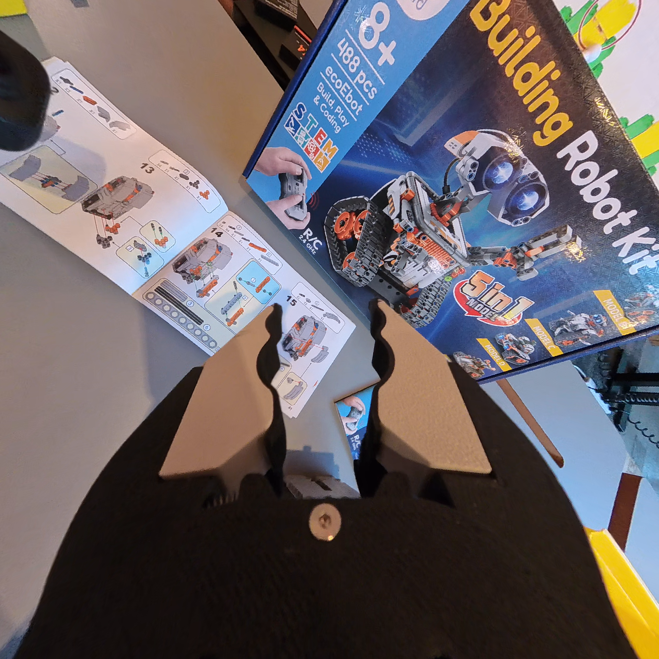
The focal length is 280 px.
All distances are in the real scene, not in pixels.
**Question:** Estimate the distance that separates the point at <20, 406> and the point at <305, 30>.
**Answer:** ~0.515 metres.

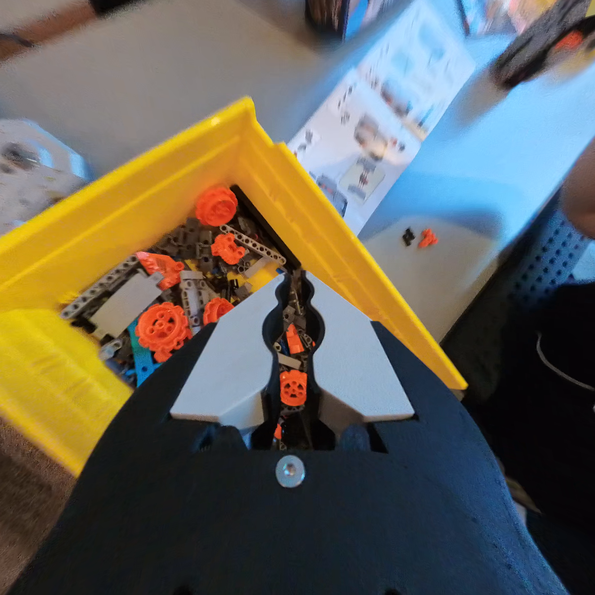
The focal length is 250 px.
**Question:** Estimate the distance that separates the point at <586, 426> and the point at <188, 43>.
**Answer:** ~0.582 metres.

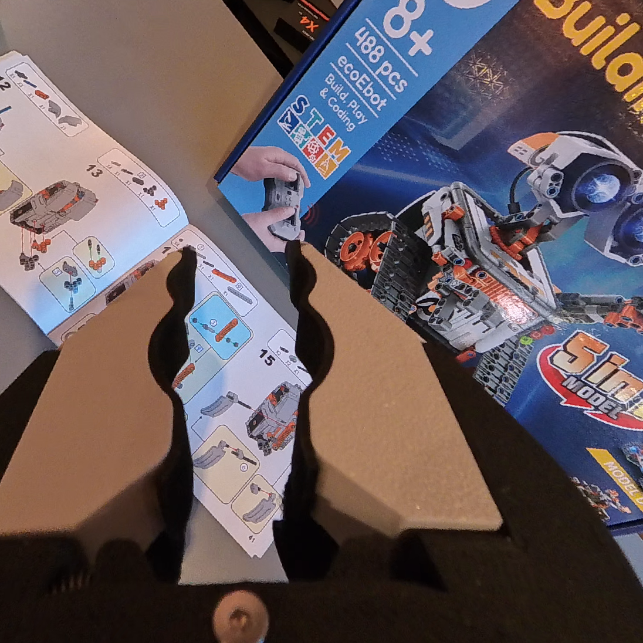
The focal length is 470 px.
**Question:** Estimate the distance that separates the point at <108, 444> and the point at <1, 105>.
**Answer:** ~0.338 metres.

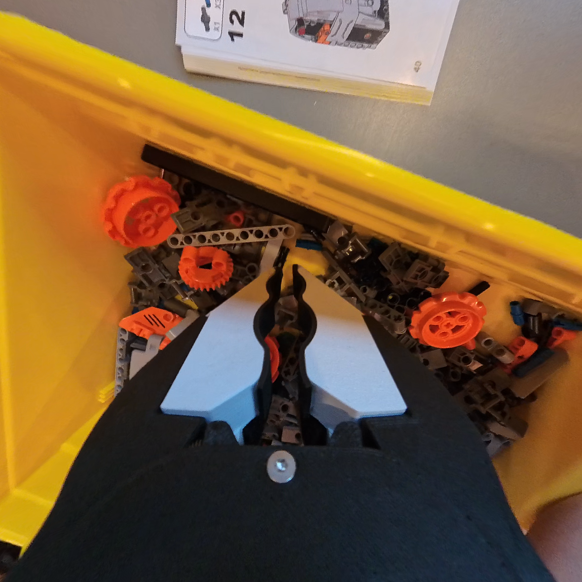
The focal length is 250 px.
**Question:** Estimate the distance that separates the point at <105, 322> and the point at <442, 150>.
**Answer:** ~0.215 metres.

